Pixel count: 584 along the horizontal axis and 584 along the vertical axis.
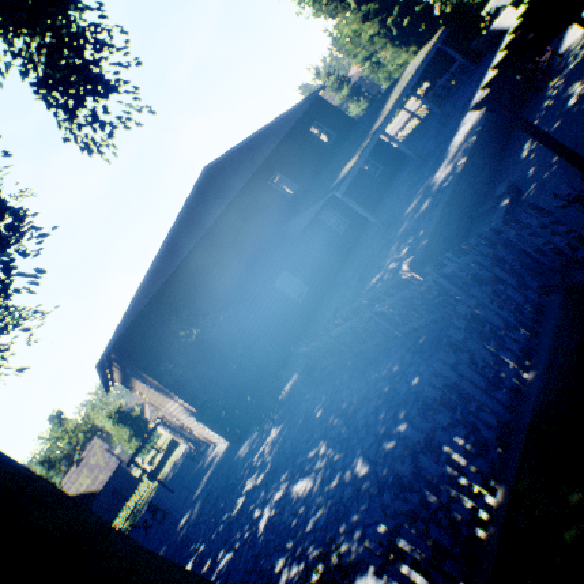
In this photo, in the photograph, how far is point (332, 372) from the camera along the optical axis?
14.2 metres

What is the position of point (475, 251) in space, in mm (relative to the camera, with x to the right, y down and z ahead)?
(3004, -710, 7521)

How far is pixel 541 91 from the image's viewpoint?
54.3ft

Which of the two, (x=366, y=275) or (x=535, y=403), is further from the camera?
(x=366, y=275)

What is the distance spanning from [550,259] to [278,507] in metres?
8.42

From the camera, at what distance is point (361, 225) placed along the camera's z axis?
2530cm

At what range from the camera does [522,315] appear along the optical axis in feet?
22.0

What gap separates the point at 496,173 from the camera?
49.6 ft

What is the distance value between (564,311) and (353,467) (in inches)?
191

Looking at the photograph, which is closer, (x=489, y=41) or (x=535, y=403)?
(x=535, y=403)

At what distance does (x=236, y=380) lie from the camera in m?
15.1

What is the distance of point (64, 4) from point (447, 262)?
478 inches

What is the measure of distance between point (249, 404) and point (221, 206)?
36.8 feet

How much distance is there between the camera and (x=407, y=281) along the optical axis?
911cm

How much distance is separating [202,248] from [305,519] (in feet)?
47.5

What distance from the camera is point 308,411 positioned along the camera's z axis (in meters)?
13.9

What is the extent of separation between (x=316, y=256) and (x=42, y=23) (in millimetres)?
15881

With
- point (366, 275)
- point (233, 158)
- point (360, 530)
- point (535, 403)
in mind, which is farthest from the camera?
point (233, 158)

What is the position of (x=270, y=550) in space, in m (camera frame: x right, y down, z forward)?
(-0.54, 5.69, 10.27)

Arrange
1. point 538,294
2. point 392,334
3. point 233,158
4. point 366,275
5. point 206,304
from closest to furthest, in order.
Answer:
1. point 538,294
2. point 392,334
3. point 366,275
4. point 206,304
5. point 233,158

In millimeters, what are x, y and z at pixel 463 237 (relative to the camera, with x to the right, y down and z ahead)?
(5115, -1702, 13643)

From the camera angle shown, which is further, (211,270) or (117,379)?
(117,379)

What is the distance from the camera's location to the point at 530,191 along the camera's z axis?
12362mm
